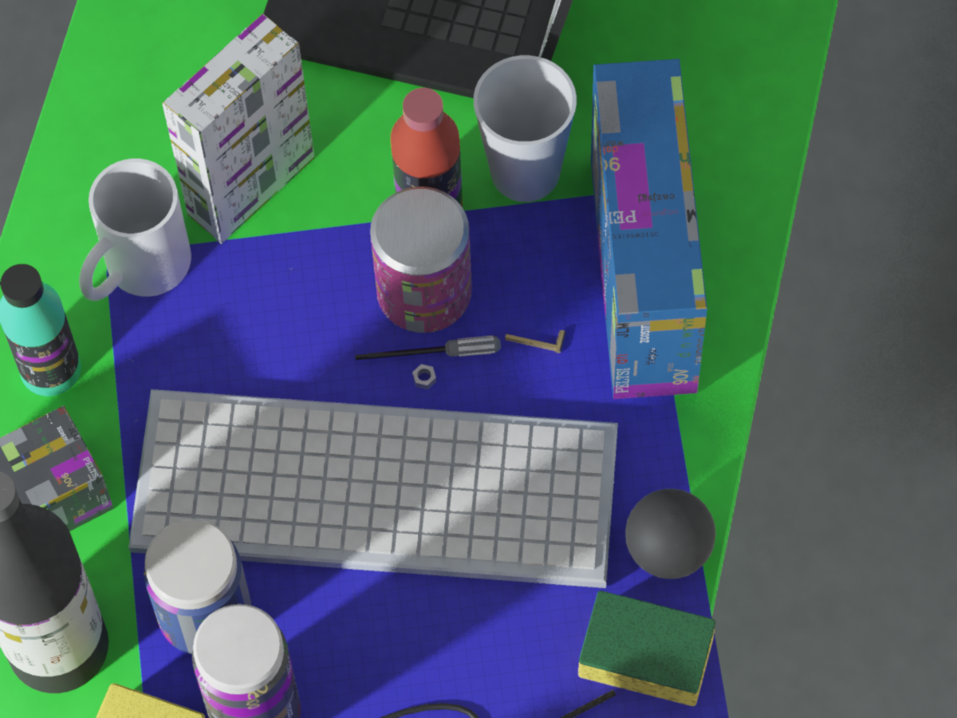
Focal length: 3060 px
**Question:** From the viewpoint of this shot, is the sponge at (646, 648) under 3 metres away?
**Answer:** yes

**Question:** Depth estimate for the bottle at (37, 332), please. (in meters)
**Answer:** 2.26

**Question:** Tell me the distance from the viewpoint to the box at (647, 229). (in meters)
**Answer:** 2.24

